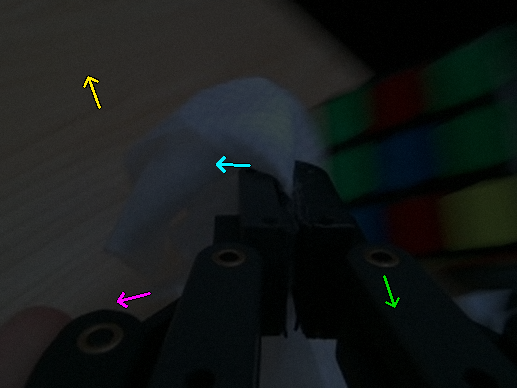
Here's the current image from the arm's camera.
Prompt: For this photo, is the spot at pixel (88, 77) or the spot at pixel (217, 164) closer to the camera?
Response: the spot at pixel (217, 164)

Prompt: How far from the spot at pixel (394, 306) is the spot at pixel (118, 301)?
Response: around 5.2 in

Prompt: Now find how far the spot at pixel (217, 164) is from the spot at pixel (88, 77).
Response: around 6.8 in

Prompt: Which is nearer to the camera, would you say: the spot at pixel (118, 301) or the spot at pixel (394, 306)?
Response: the spot at pixel (394, 306)

